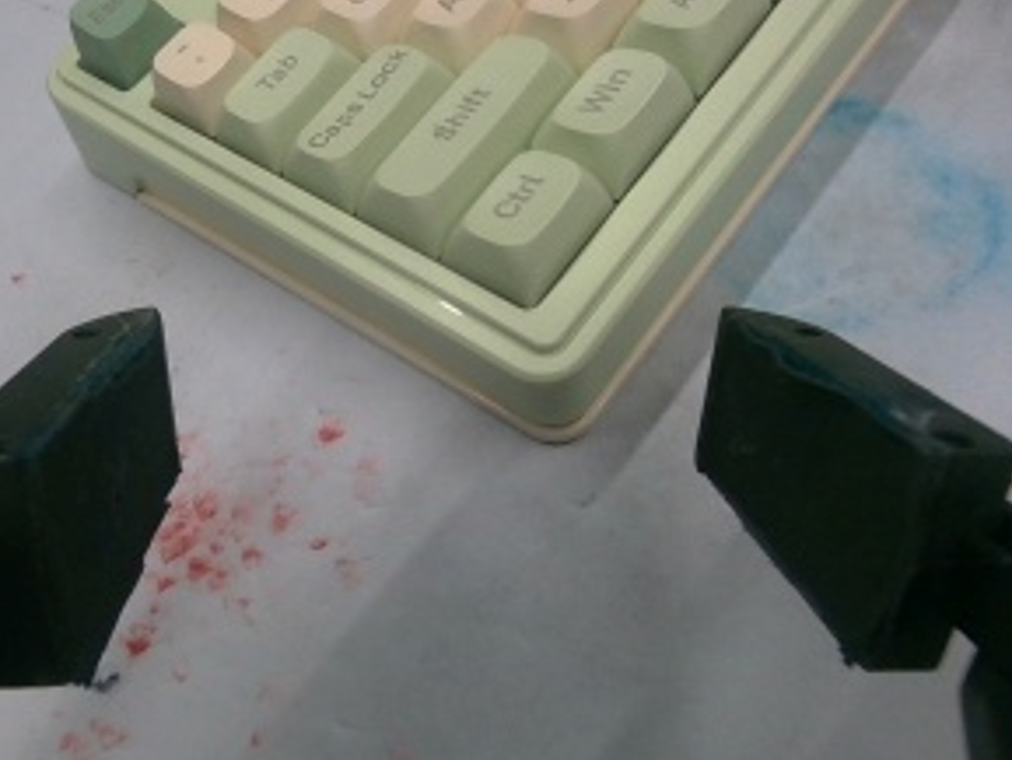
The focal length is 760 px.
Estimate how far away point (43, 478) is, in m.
0.07
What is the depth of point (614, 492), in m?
0.12
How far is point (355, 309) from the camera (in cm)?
14.1
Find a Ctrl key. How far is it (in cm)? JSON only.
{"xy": [541, 208], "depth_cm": 11.3}
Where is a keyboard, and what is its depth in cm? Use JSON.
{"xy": [477, 155], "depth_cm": 12.1}
